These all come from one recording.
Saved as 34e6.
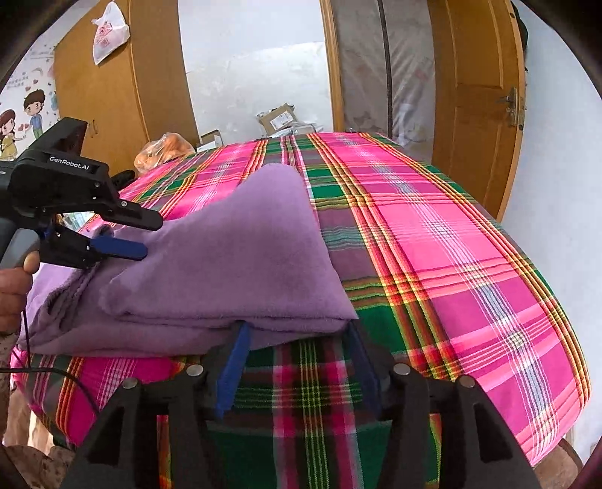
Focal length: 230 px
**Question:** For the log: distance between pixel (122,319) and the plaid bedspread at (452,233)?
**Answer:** Approx. 30.5 centimeters.

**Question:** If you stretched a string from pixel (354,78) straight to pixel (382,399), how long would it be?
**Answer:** Approx. 186.6 centimeters.

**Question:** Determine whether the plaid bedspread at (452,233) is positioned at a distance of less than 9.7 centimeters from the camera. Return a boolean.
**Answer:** False

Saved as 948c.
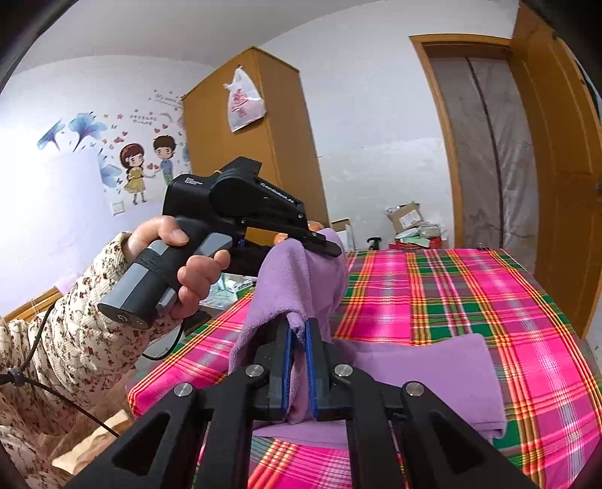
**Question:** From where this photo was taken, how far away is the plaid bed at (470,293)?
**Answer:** Approx. 38.4 centimeters.

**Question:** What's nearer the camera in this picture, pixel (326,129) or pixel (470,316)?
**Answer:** Pixel (470,316).

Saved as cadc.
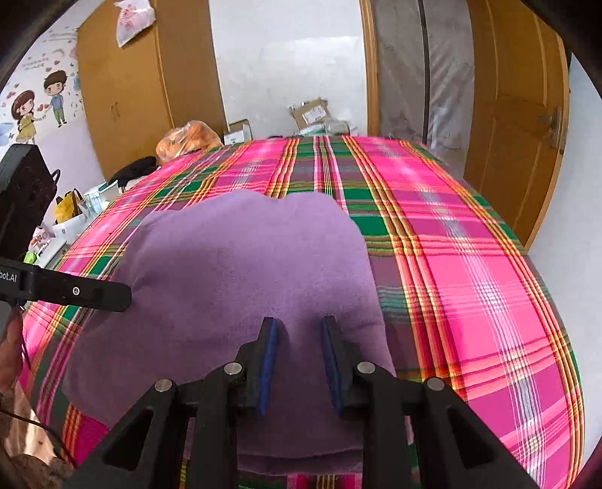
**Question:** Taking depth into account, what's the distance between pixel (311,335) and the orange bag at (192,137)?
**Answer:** Approx. 96.4 centimeters.

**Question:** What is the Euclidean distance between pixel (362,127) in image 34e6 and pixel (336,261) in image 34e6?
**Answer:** Approx. 174.8 centimeters.

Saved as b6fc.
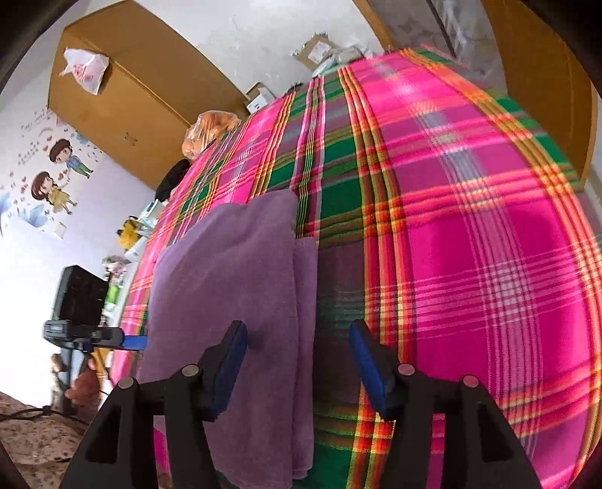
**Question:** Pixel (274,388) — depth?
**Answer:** Approx. 10.7 centimeters.

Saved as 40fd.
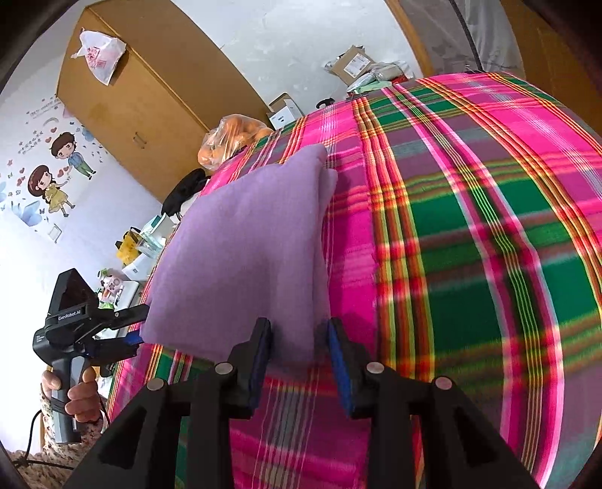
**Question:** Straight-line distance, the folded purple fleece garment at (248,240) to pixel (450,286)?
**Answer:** Approx. 13.0 centimeters.

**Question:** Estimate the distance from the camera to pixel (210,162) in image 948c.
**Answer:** Approx. 146.1 centimeters.

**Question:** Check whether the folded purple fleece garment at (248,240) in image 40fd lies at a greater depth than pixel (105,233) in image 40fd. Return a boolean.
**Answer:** False

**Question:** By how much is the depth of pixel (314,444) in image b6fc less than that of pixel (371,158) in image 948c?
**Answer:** 134.9 centimeters.

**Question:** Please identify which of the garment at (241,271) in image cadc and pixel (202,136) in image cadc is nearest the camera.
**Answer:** The garment at (241,271) in image cadc.

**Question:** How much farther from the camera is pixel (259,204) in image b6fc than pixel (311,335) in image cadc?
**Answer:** 8.7 centimeters.

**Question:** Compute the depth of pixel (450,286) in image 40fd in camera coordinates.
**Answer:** Approx. 10.8 centimeters.

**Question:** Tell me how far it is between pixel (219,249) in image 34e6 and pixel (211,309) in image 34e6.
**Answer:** Approx. 4.5 centimeters.

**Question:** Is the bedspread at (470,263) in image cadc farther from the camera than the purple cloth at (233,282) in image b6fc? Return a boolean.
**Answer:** True

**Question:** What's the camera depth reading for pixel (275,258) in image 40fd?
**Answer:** Approx. 13.6 centimeters.

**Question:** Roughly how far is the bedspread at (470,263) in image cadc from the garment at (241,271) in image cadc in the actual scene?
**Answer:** Approx. 20.5 centimeters.

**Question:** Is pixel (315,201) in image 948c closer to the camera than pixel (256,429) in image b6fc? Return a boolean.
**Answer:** False

